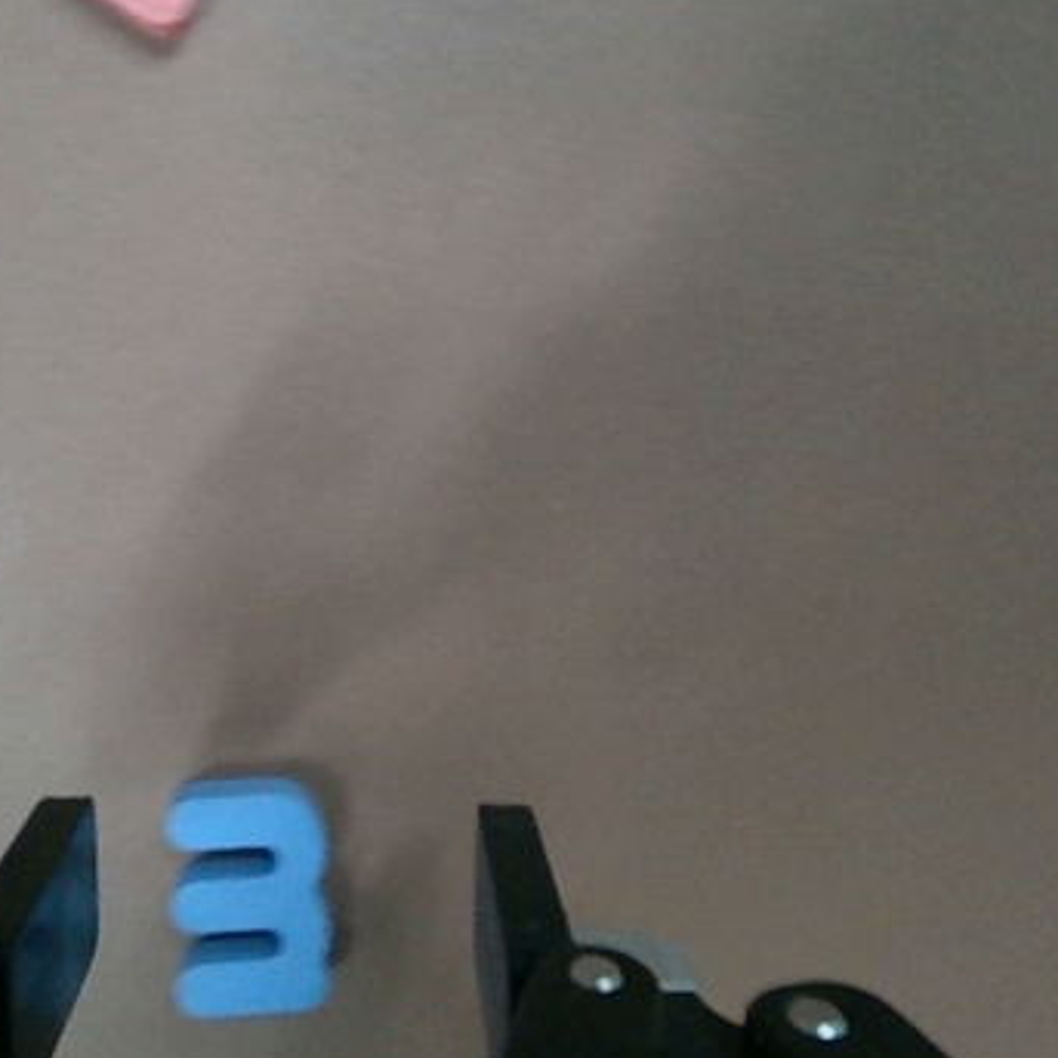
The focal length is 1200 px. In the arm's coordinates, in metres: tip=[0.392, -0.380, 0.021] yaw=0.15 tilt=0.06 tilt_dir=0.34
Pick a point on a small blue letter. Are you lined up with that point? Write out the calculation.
Small blue letter: pixel (251, 889)
Spot straight below the gripper: (284, 835)
Gap right in the picture ≈ -0.005 m
Gap up in the picture ≈ -0.009 m
Picture right, in the arm's axes = (cos(yaw), sin(yaw)) = (cos(0.15), sin(0.15)) = (0.989, 0.149)
Picture up, in the arm's axes = (-sin(yaw), cos(yaw)) = (-0.149, 0.989)
Move = gap right × picture right + gap up × picture up = -0.005 × (0.989, 0.149) + (-0.009) × (-0.149, 0.989) = (-0.004, -0.010) m
Target = tip + move = (0.392, -0.380) + (-0.004, -0.010) = (0.388, -0.390) m
Length of the move = √((-0.004)² + (-0.010)²) = 0.011 m
Lined up (within 0.02 m)? 0.011 < 0.02, so yes
